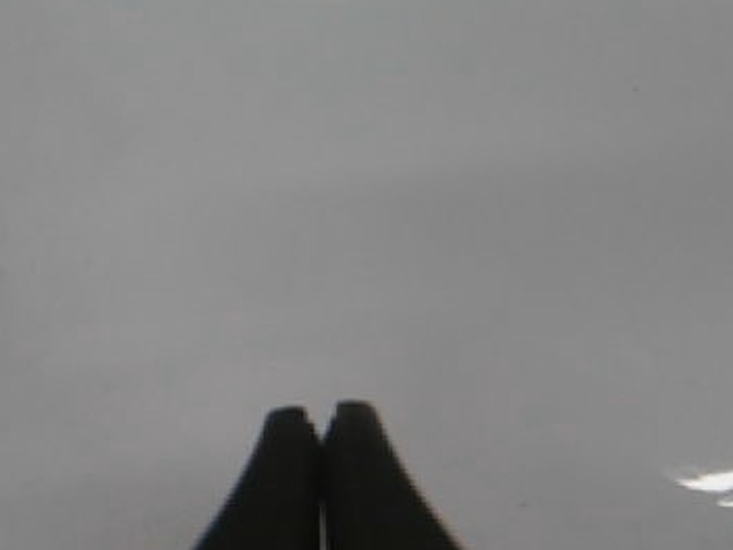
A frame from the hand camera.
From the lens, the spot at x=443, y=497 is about 21.9cm away.
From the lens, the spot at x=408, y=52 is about 23.4cm away.
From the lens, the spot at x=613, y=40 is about 22.7cm away.
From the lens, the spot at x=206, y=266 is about 23.4cm away.
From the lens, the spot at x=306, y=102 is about 23.7cm away.
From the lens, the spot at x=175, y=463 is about 23.1cm away.
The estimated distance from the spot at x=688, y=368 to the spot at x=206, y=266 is 10.7cm.
